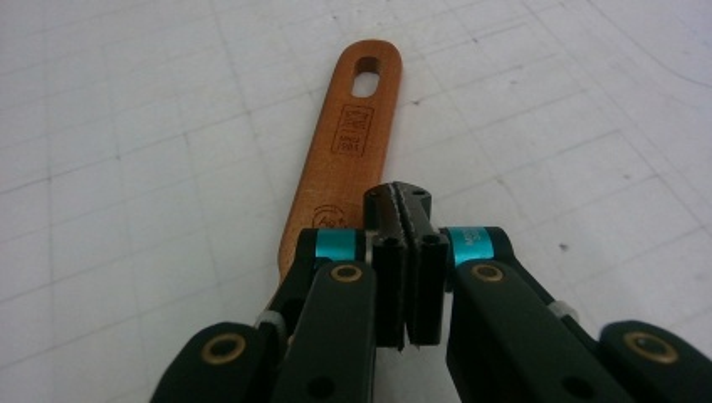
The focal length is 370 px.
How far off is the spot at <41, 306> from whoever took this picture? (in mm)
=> 106 mm
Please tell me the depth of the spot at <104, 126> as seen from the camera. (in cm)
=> 13.4 cm
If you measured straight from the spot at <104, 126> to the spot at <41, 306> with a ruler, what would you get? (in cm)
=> 6.5 cm
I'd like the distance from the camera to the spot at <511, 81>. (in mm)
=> 136 mm
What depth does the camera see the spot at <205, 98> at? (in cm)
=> 13.8 cm
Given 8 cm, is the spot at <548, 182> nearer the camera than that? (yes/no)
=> No
